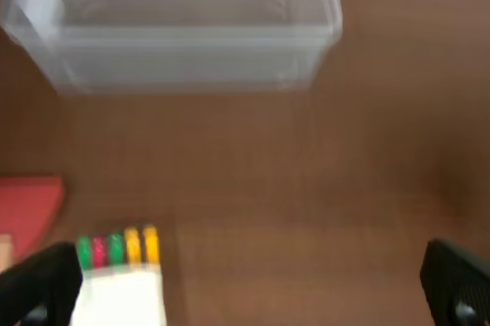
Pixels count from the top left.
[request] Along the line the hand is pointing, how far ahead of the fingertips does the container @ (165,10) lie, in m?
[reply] 0.414 meters
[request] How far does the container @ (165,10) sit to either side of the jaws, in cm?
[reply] Left by 11.4 centimeters
